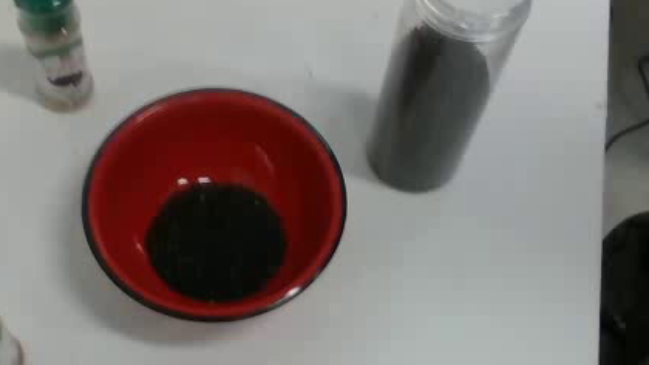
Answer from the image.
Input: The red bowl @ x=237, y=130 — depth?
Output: About 59.1 cm.
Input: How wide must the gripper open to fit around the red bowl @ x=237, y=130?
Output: Somewhere near 15.4 cm.
